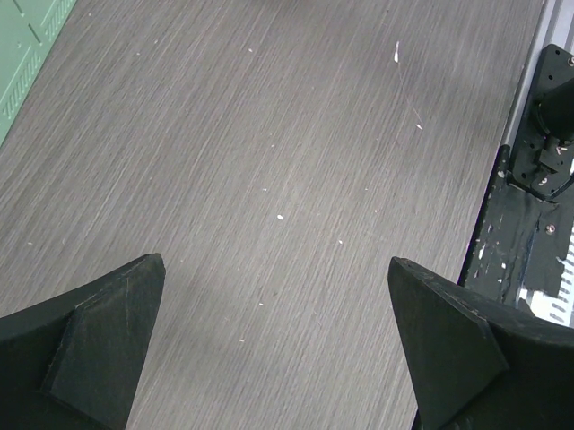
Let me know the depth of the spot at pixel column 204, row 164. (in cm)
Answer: About 35.5 cm.
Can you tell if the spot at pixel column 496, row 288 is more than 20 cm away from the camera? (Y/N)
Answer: Y.
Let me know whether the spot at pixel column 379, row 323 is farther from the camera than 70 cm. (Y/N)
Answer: N.
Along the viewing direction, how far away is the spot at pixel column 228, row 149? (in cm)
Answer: About 36.4 cm.
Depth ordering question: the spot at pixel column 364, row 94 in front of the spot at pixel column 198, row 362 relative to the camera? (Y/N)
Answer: N.
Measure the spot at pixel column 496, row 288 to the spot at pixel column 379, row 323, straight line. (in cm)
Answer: About 13.6 cm.
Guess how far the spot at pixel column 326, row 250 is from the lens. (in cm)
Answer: About 36.5 cm.
